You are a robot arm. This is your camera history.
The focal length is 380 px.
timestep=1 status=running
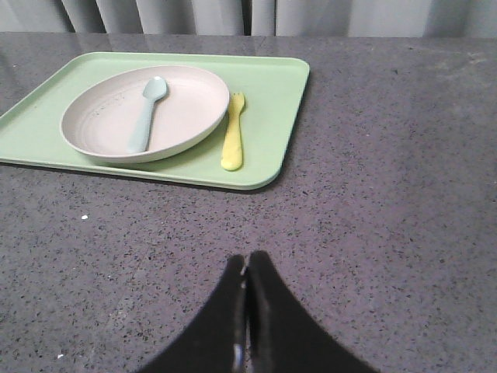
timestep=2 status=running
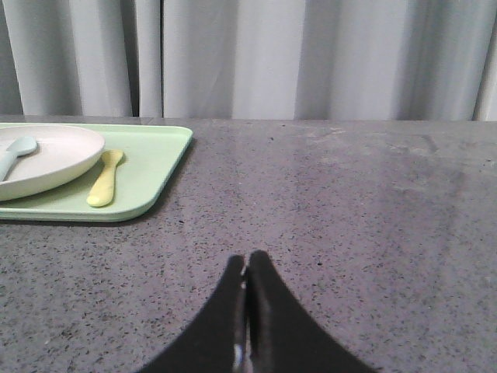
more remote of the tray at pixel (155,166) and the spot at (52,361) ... the tray at pixel (155,166)
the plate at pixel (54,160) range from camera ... 45 centimeters
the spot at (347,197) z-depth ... 38 centimeters
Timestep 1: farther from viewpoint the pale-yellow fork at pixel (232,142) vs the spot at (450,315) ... the pale-yellow fork at pixel (232,142)
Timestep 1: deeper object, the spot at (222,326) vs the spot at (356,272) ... the spot at (356,272)
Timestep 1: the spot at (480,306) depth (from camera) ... 27 centimeters
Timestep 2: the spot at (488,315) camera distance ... 23 centimeters
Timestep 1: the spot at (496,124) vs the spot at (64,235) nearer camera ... the spot at (64,235)
